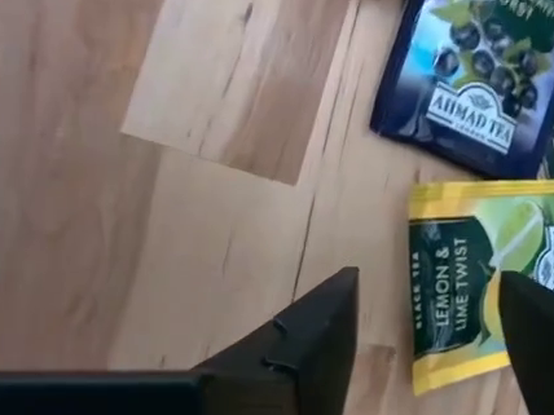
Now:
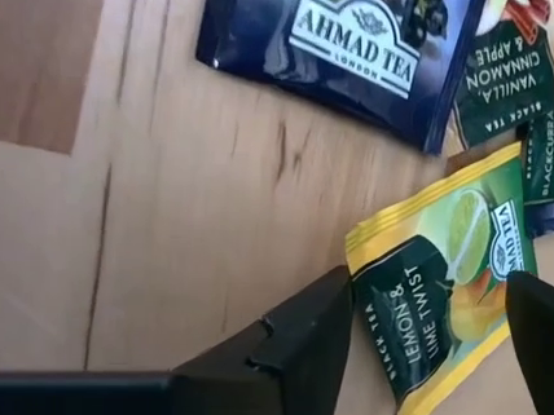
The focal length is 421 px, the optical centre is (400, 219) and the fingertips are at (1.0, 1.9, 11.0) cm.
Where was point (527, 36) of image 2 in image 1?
out of view
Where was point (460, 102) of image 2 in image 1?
[548, 157]
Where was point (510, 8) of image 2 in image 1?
out of view
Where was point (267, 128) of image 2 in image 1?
[408, 172]
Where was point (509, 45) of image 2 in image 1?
out of view
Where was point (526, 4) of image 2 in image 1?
out of view
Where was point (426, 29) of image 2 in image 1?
[521, 104]
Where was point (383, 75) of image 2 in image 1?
[489, 137]
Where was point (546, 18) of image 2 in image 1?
out of view
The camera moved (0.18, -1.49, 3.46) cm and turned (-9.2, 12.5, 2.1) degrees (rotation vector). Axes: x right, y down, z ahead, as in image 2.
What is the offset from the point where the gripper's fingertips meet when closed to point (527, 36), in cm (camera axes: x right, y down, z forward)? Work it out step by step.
Match in image 1: out of view, so can't triangulate
Estimated depth ≈ 12.8 cm
Right of the camera = (x - centre x) × depth / focal length = (527 - 400) × 12.8 / 421 = 3.9 cm
Down from the camera = (y - centre y) × depth / focal length = (36 - 219) × 12.8 / 421 = -5.6 cm
Offset = (right, down, depth) - fingertips = (3.9, -5.6, 12.8) - (1.0, 1.9, 11.0) = (2.9, -7.5, 1.8) cm
Between the fingers? no
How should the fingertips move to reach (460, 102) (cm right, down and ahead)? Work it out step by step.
Match in image 1: (548, 157)
Lens distortion: small
Corrected for the turn = (548, 157) rotated by (9.2, -12.5, -2.1) degrees = (451, 87)
Disparity in y = 87 - 102 = -15 px
Pixels from centre = 87 - 219 = -132 px
Depth = (focal length × move down - pixels from centre × move ahead) / disparity = (421 × (-1.49) - (-132) × 3.46) / (-15) = (-627.29 - (-456.72)) / (-15) = -170.57 / (-15) = 11.4 cm
Right of the camera = (x - centre x) × depth / focal length = (460 - 400) × 11.4 / 421 = 1.6 cm
Down from the camera = (y - centre y) × depth / focal length = (102 - 219) × 11.4 / 421 = -3.2 cm
Offset = (right, down, depth) - fingertips = (1.6, -3.2, 11.4) - (1.0, 1.9, 11.0) = (0.6, -5.1, 0.4) cm
Between the fingers? no
